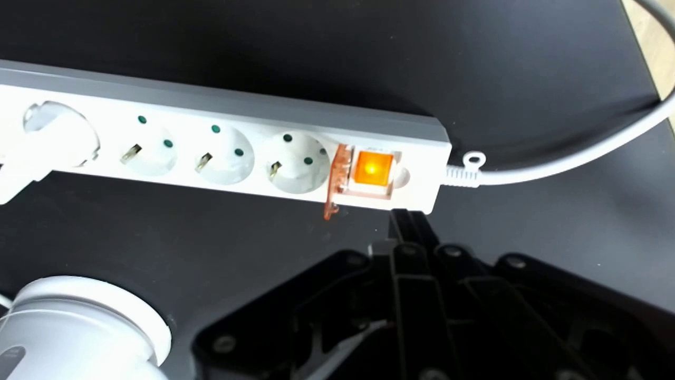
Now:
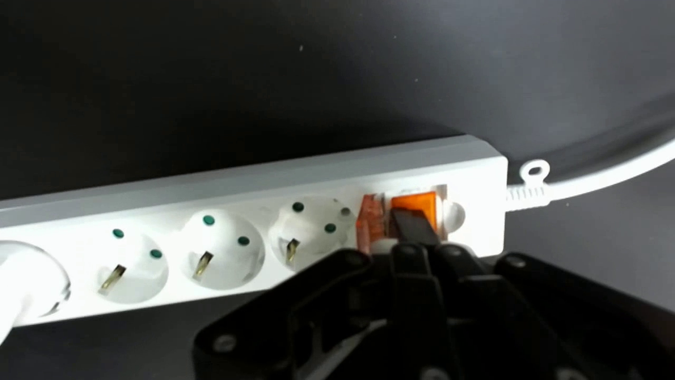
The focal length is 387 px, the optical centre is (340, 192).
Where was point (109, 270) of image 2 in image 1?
[129, 146]
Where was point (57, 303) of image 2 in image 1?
[85, 160]
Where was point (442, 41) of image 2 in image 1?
[430, 36]
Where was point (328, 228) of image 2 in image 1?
[306, 160]
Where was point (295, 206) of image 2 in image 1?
[285, 136]
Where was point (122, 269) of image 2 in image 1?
[139, 148]
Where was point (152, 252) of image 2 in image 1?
[165, 141]
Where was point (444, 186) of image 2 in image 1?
[400, 152]
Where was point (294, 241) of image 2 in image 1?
[277, 164]
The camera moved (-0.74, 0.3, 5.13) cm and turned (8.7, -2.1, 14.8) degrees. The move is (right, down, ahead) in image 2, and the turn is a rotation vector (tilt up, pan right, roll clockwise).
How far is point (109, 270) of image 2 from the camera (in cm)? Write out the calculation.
In image 1: (129, 146)
Lens distortion: small
Without the rotation = (129, 146) rotated by (-8.7, 2.1, -14.8) degrees = (149, 257)
Disparity in x = 149 − 109 = 40 px
Pixels from centre = 149 − 340 = -191 px
Depth = (focal length × move right − pixels from centre × move ahead) / disparity = (387 × (-0.74) − (-191) × 5.13) / 40 = (-286.38 − (-979.83)) / 40 = 693.45 / 40 = 17.3 cm
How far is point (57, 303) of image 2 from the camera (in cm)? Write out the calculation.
In image 1: (85, 160)
Lens distortion: small
Without the rotation = (85, 160) rotated by (-8.7, 2.1, -14.8) degrees = (110, 282)
Disparity in x = 110 − 57 = 53 px
Pixels from centre = 110 − 340 = -230 px
Depth = (focal length × move right − pixels from centre × move ahead) / disparity = (387 × (-0.74) − (-230) × 5.13) / 53 = (-286.38 − (-1179.9)) / 53 = 893.52 / 53 = 16.9 cm
